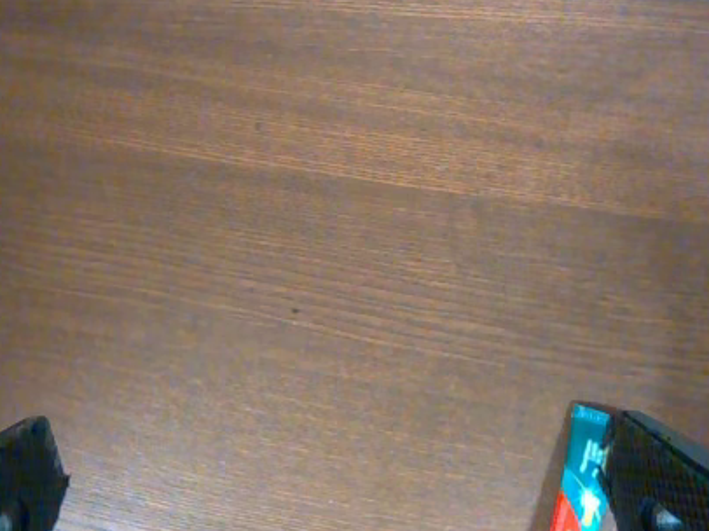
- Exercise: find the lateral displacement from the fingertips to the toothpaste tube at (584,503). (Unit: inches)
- 5.6 in right.
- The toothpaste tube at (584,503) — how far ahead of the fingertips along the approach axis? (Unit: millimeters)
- 154 mm.
